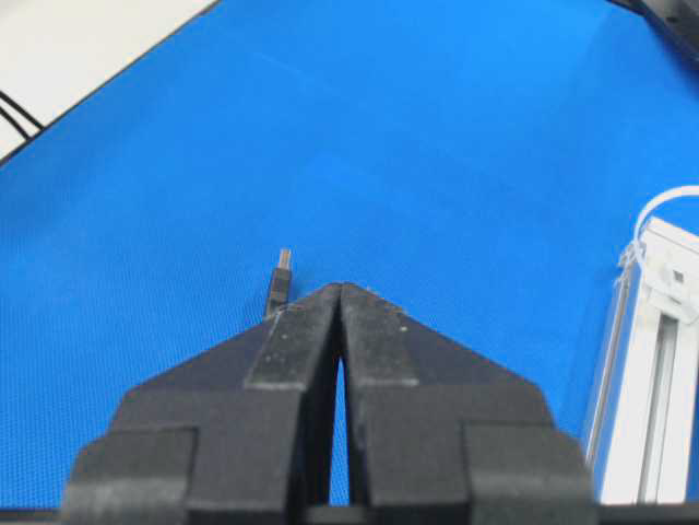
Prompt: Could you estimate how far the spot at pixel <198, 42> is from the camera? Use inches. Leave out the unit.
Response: 15.3

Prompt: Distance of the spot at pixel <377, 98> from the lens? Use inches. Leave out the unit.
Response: 15.5

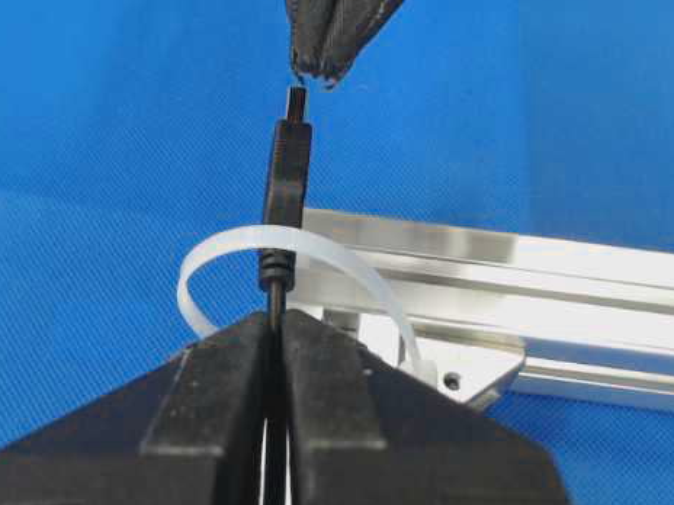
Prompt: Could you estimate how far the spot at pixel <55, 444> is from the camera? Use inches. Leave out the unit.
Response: 3.7

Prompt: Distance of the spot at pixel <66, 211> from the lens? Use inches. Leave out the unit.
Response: 10.1

